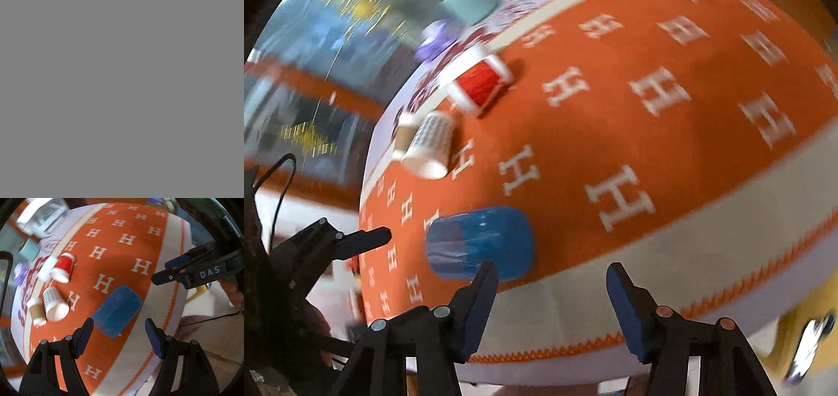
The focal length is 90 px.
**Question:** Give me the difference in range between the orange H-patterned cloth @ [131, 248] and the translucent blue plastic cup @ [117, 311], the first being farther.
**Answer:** about 8.2 centimetres

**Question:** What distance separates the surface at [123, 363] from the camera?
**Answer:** about 20.3 centimetres

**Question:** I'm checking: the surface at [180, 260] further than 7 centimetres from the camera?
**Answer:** yes

